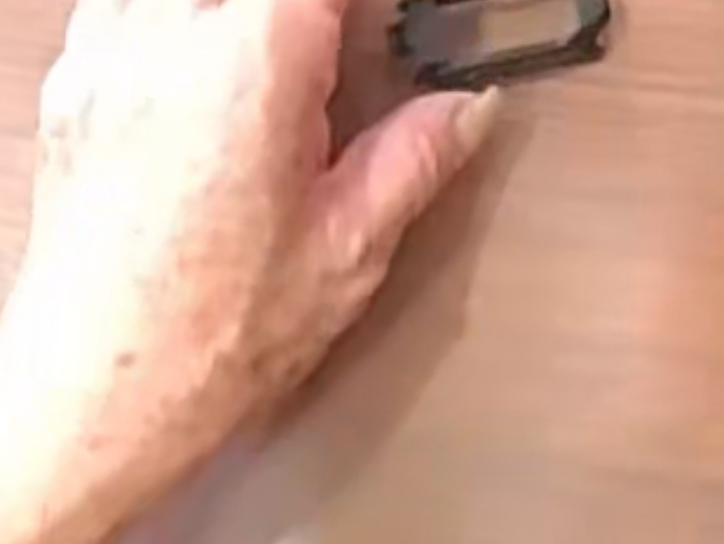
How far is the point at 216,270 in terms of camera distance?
0.945ft

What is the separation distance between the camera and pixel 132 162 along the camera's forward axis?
0.968ft

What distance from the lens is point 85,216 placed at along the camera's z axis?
0.300 meters

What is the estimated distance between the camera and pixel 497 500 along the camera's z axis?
0.339 meters

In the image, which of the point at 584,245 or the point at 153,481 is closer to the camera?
the point at 153,481

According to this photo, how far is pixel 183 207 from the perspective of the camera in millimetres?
288

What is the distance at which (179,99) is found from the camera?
0.964 ft

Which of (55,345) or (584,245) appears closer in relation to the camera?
(55,345)

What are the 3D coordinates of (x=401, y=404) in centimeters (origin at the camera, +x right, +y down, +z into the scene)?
(0.9, 3.1, 34.9)

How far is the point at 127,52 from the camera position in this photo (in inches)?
12.08

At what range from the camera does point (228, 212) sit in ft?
0.949

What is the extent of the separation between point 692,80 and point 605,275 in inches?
1.98

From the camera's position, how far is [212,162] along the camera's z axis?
289mm

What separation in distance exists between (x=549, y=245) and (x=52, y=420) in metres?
0.123

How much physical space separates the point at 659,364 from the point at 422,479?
6.0 cm

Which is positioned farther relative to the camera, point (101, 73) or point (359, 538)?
point (359, 538)

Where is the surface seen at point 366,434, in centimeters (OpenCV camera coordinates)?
(0.1, 3.8, 34.9)

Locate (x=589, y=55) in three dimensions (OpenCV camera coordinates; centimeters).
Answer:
(5.4, -5.1, 35.5)

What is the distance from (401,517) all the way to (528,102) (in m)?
0.102

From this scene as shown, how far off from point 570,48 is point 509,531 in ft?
0.370

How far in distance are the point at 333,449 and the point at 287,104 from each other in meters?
0.093
